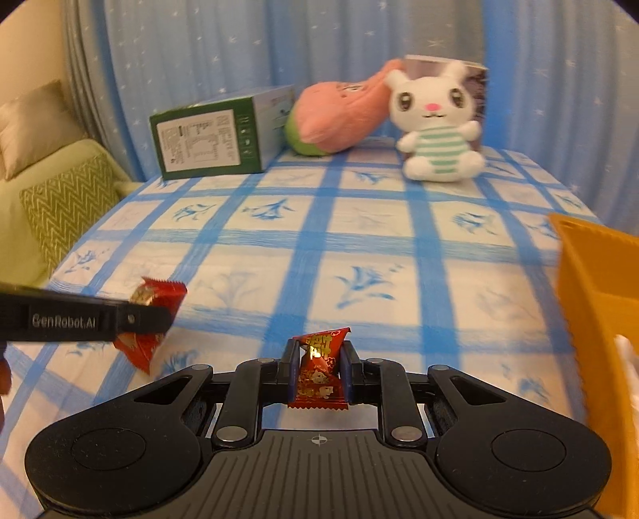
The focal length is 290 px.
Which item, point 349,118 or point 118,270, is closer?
point 118,270

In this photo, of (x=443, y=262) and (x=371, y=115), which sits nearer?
(x=443, y=262)

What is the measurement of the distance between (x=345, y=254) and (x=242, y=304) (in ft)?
0.350

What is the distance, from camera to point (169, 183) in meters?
0.469

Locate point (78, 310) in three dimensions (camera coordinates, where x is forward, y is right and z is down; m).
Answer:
(0.096, -0.101, 0.014)

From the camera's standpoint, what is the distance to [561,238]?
0.605ft

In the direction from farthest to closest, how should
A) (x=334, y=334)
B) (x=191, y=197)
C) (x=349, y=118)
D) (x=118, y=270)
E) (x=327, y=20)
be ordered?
(x=327, y=20) → (x=349, y=118) → (x=191, y=197) → (x=118, y=270) → (x=334, y=334)

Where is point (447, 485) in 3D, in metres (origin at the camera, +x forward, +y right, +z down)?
(0.041, 0.023, 0.038)

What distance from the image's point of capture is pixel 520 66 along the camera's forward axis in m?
0.435

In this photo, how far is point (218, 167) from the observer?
456mm

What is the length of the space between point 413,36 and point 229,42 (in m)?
0.490

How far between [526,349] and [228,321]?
0.238 meters

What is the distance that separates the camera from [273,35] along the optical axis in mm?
608

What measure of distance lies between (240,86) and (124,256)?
643 millimetres

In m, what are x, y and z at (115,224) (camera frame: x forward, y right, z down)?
(0.376, -0.306, -0.080)

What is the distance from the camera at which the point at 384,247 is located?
11.36 inches

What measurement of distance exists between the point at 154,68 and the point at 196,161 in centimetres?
75.4

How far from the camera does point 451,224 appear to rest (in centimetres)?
31.3

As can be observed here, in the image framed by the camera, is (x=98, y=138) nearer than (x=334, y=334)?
No

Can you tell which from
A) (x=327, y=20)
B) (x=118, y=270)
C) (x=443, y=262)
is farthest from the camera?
(x=327, y=20)

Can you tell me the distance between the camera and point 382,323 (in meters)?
0.221

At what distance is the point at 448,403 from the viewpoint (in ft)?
0.220

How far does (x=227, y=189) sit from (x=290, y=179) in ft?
0.310
